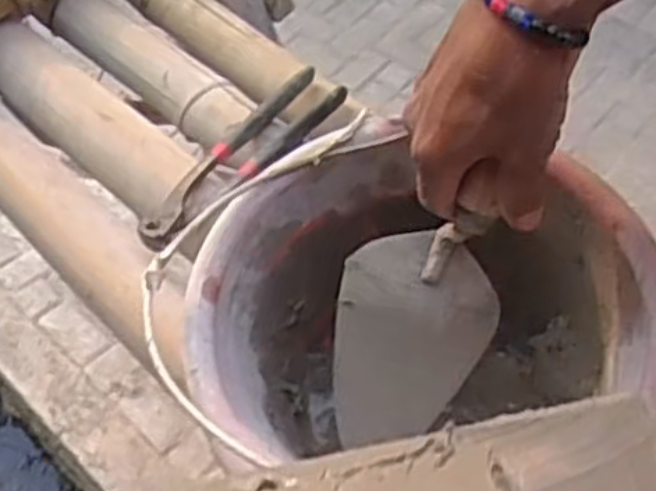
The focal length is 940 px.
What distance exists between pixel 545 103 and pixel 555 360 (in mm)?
202

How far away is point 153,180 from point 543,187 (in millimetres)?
377

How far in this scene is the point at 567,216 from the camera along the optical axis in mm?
538

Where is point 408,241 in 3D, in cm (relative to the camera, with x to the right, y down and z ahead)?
(4.5, -0.3, 53.7)

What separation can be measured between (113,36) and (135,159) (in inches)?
6.12

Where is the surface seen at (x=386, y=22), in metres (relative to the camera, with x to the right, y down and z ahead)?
(0.175, -0.674, 2.800)

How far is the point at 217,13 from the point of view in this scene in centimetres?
85.1

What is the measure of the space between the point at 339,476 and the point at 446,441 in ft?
0.097

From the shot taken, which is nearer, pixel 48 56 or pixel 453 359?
pixel 453 359

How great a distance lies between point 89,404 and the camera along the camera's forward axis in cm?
213.1

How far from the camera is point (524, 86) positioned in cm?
42.5

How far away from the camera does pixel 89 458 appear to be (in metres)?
2.067

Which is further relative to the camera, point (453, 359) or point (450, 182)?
point (453, 359)

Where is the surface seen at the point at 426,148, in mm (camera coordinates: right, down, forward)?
(48, -48, 459)

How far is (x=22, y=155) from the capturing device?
773 mm

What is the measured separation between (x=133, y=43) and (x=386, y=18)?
2063mm

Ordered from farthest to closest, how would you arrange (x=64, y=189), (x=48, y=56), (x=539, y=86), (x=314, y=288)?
(x=48, y=56) > (x=64, y=189) > (x=314, y=288) > (x=539, y=86)

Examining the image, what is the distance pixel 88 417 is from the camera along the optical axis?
2110 mm

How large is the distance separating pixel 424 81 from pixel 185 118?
15.14 inches

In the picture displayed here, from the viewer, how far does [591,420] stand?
10.12 inches

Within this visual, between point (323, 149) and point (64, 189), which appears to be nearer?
point (323, 149)

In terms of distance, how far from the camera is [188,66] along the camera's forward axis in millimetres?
813

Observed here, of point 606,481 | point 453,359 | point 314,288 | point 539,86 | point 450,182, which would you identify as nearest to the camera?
point 606,481
